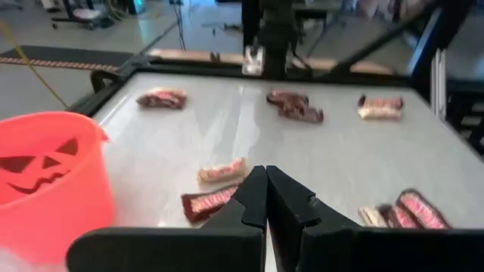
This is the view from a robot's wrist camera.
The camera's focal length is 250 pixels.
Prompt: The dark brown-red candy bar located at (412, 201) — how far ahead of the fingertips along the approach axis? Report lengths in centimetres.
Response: 19.5

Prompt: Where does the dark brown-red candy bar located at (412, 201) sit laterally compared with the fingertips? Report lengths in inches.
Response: 8.9 to the right

